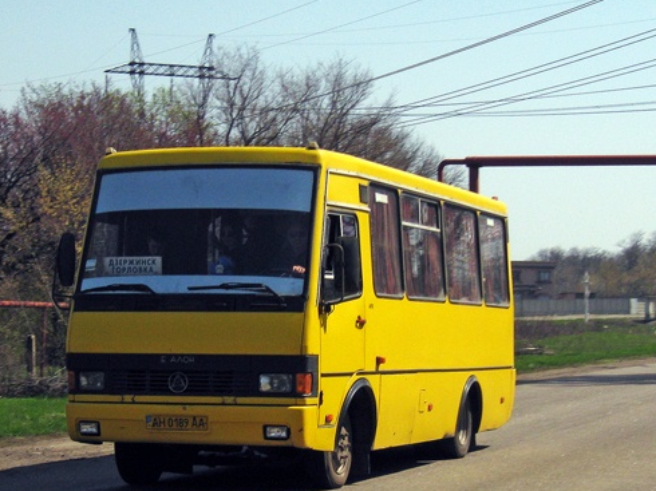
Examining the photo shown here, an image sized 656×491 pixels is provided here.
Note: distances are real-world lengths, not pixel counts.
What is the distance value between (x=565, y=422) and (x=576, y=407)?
3.29 meters

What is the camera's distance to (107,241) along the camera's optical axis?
13018 millimetres

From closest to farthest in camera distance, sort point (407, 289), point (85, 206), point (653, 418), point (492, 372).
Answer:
point (407, 289) < point (492, 372) < point (653, 418) < point (85, 206)

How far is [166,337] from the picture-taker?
12.3 metres

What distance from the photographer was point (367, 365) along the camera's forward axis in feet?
44.1

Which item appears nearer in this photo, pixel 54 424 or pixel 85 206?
pixel 54 424

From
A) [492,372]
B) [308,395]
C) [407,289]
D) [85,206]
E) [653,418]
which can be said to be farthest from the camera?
[85,206]

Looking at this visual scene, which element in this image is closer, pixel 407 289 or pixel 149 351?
pixel 149 351

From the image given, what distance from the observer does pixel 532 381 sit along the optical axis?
34.4 meters

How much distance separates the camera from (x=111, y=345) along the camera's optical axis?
1255 centimetres

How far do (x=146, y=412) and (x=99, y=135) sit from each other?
29.0m

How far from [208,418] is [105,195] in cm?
247

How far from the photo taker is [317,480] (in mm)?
13051

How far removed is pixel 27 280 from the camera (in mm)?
31768

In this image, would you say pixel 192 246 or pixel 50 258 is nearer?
pixel 192 246

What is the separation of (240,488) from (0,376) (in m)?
11.3

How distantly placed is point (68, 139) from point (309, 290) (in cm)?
2890

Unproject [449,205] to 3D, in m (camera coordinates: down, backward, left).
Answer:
(-0.47, -16.69, -1.43)

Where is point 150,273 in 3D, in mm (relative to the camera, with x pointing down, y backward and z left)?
(255, -12672, 1606)

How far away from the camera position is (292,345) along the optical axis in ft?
39.6

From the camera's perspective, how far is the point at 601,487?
13.4 meters

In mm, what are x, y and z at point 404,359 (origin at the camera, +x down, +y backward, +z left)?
(1185, -14615, -800)

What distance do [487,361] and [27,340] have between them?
33.4 feet
